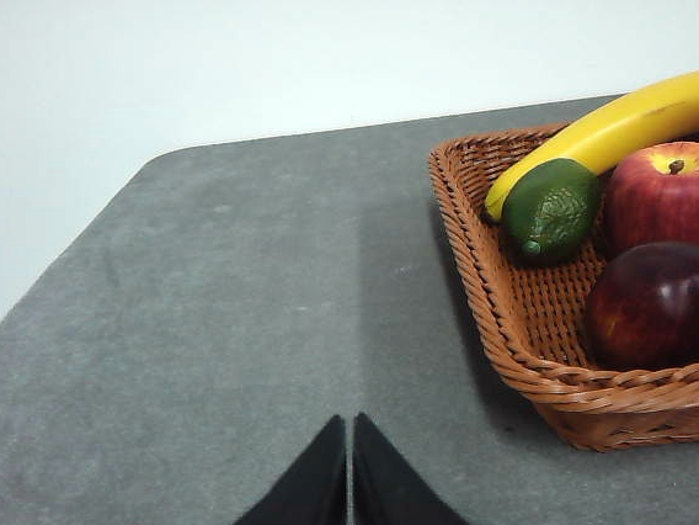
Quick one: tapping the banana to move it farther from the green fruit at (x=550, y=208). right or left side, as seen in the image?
left
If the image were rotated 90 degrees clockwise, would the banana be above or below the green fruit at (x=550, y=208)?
below
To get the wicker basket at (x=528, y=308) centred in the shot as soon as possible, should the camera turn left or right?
right
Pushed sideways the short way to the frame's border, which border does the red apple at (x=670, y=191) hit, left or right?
right
